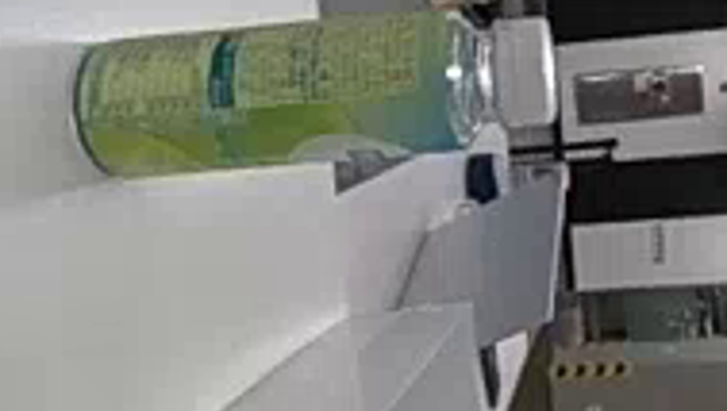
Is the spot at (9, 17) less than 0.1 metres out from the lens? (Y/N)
N
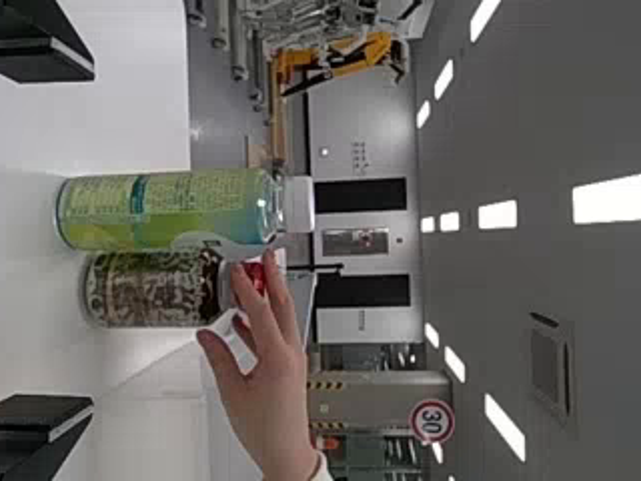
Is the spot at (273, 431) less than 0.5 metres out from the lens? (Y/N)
Y
